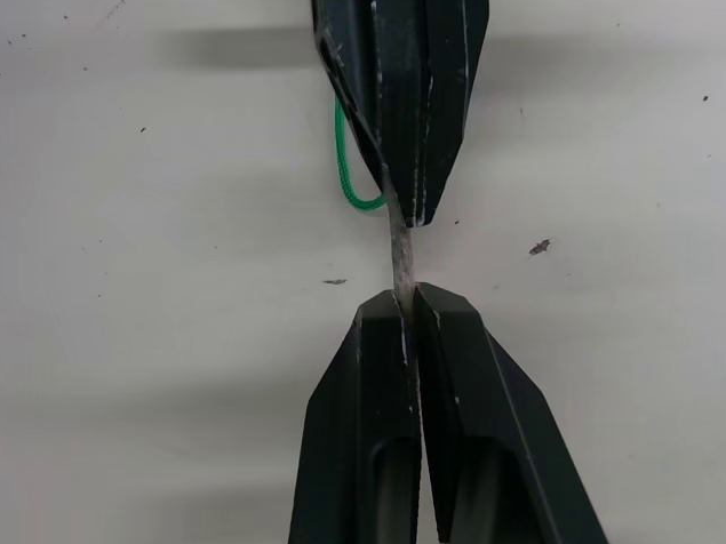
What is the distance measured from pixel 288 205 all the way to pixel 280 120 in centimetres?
2.7

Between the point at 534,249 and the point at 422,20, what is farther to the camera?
the point at 534,249

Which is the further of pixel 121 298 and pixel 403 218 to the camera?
pixel 121 298

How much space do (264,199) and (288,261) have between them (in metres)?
0.019

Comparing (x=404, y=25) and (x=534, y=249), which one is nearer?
(x=404, y=25)

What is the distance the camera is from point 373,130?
79 mm

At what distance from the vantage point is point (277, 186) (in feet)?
0.420

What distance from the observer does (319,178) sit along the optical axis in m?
0.129

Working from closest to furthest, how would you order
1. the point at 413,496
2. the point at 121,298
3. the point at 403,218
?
the point at 413,496 → the point at 403,218 → the point at 121,298

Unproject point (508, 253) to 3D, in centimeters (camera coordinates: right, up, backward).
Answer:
(4.2, 0.5, -12.9)

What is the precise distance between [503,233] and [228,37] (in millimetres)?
104

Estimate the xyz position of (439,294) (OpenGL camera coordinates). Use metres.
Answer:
(0.015, -0.004, -0.090)

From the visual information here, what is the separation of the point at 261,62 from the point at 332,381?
4.25 inches

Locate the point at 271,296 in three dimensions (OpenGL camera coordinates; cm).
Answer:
(-2.5, -0.7, -12.1)

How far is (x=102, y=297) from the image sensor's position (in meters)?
0.118

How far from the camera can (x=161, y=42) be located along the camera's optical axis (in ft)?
0.445

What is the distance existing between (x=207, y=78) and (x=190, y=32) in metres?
0.017

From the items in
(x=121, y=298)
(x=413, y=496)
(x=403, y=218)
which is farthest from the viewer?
(x=121, y=298)

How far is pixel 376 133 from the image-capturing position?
3.10 inches

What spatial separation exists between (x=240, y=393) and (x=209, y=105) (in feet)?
0.275

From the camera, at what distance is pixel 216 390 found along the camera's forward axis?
11.5 cm

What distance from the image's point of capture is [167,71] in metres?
0.134

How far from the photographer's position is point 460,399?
0.063 meters
